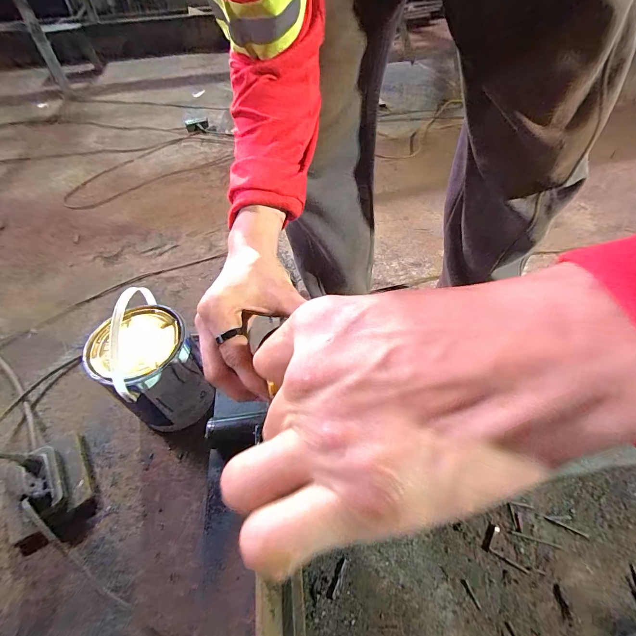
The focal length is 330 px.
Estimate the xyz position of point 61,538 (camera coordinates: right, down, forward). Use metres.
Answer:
(-0.416, 0.358, 0.530)

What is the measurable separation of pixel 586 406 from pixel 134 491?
0.708m

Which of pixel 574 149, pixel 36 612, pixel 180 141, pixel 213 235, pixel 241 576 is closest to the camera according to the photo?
pixel 241 576

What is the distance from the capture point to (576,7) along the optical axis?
0.328 m

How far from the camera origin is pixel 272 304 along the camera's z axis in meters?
0.254

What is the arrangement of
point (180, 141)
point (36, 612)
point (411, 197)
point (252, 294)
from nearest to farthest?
point (252, 294)
point (36, 612)
point (411, 197)
point (180, 141)

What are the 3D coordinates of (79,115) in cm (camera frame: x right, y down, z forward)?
(-126.7, -107.5, 173.3)

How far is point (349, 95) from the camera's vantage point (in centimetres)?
41.8

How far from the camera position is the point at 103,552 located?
52.9 cm

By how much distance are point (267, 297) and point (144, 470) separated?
0.551 metres

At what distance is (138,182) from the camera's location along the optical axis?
132.3 centimetres

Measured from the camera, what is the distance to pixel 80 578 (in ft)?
1.660

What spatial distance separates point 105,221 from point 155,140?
2.298 ft

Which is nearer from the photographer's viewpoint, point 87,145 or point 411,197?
point 411,197

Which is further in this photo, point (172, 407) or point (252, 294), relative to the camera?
point (172, 407)

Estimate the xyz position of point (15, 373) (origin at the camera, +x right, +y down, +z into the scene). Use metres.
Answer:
(-0.674, 0.124, 0.728)

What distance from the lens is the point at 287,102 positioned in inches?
12.33

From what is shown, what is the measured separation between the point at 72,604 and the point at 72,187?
1390 mm

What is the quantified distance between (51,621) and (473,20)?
0.974 m

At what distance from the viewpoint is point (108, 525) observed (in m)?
0.554

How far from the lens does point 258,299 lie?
252 mm

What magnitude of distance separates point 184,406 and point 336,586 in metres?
0.386
